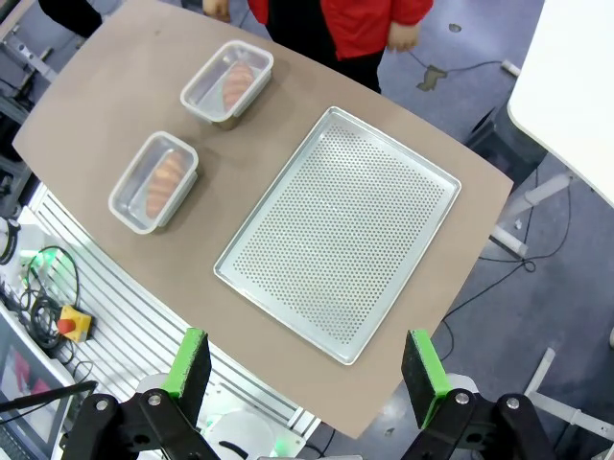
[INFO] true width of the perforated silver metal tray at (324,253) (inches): 12.1
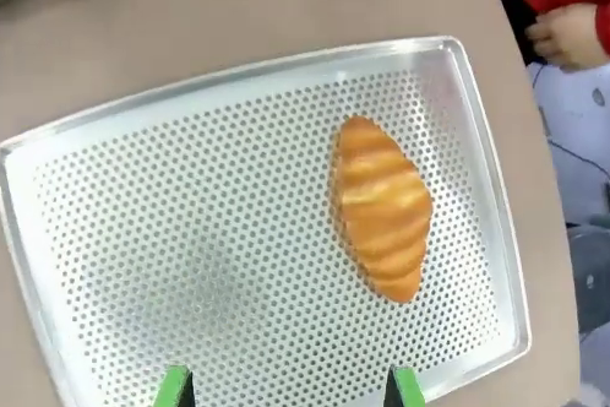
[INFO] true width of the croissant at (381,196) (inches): 2.8
